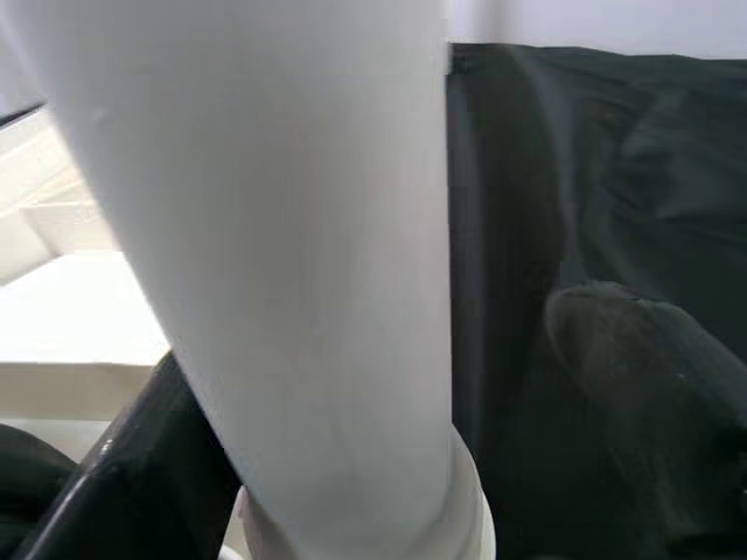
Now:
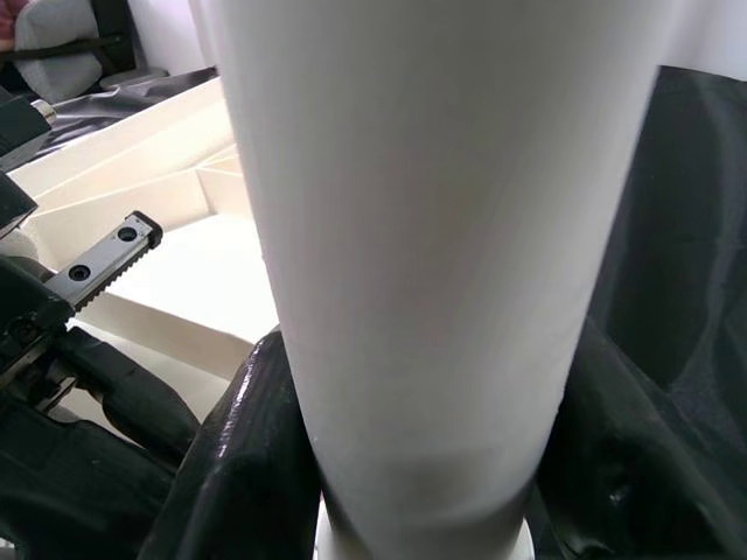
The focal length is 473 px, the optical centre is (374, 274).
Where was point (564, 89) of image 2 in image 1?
out of view
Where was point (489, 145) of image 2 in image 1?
out of view
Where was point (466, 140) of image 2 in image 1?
out of view
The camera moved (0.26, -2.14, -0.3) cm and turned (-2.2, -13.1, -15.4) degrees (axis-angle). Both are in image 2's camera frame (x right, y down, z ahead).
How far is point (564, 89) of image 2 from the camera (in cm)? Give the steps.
In image 1: out of view, so can't triangulate
Depth by eye ≈ 4.0 cm
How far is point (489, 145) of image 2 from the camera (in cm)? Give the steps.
In image 1: out of view, so can't triangulate
Depth by eye ≈ 4.2 cm
